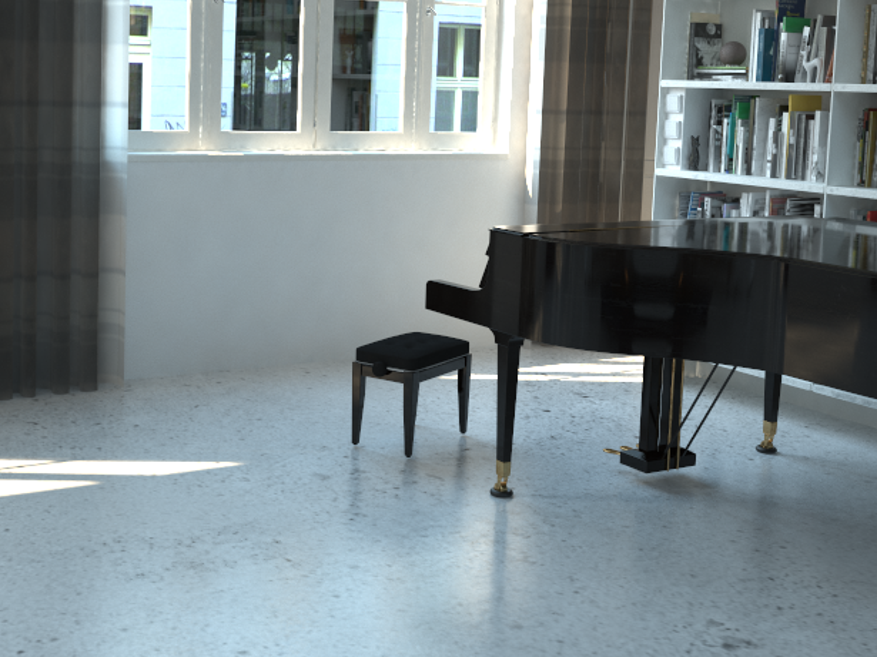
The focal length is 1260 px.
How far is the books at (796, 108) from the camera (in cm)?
485.2
